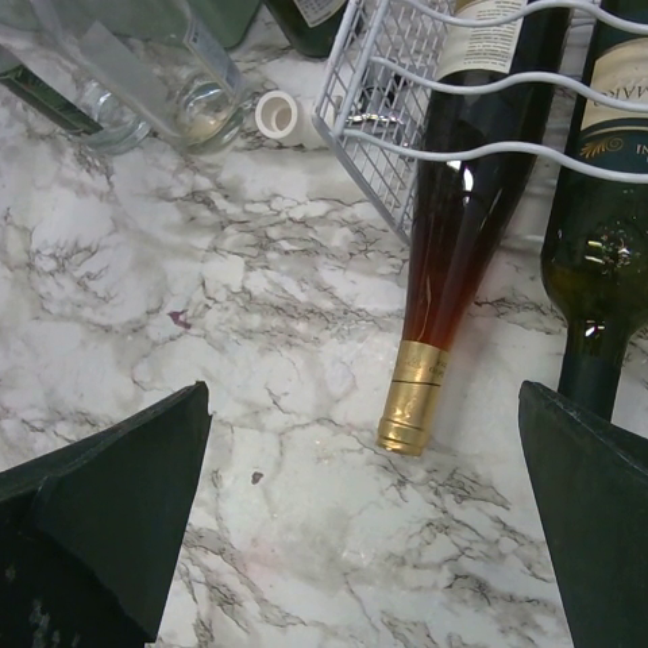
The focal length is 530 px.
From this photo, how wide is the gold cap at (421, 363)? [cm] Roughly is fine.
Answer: Maybe 3cm.
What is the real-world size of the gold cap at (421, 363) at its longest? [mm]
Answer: Looks like 61mm.
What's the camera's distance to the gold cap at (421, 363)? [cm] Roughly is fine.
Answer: The gold cap at (421, 363) sits about 30cm away.
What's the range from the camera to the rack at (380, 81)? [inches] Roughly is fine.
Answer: Roughly 15in from the viewpoint.
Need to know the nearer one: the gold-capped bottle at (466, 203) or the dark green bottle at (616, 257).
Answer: The dark green bottle is closest.
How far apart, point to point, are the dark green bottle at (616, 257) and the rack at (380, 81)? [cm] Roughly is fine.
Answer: approx 23cm
